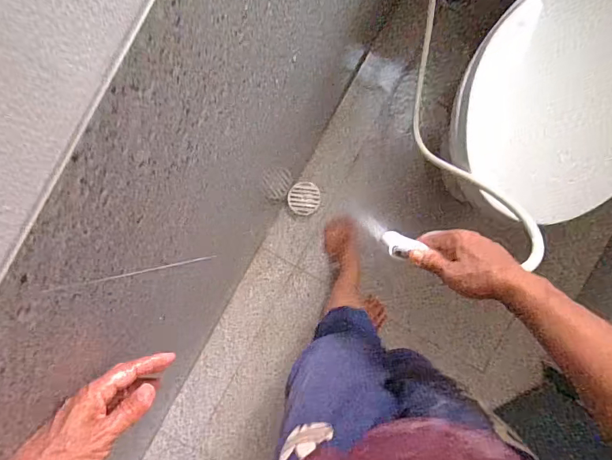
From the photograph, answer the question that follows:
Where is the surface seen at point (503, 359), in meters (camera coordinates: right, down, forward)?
(0.460, 0.301, 0.969)

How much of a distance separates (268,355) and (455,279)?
2.423 feet

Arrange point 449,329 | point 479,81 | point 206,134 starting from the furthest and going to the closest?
point 449,329 > point 479,81 > point 206,134

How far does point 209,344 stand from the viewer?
1.056 meters

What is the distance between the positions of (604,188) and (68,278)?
2.794 feet

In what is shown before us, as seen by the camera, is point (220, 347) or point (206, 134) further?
point (220, 347)

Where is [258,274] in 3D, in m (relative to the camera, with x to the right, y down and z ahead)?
(-0.123, 0.114, 1.071)

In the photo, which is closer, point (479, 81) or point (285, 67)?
point (479, 81)

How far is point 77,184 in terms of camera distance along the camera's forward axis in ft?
0.734

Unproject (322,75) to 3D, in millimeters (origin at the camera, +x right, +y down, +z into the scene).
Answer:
(41, -390, 1048)

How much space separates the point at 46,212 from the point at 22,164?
41 mm

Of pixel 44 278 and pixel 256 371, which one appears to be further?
pixel 256 371

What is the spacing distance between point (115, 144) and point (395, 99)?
36.82 inches

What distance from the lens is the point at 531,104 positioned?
0.763 meters

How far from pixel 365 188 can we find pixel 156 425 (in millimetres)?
806

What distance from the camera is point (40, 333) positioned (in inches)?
10.51

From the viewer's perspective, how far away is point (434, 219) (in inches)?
39.78

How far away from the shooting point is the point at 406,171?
106.1 cm

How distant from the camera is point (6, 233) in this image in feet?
0.629

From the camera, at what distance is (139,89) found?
23.3 centimetres

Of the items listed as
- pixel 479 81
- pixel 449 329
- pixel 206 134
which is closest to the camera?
pixel 206 134

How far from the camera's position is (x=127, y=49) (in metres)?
0.206

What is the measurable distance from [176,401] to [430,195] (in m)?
0.826
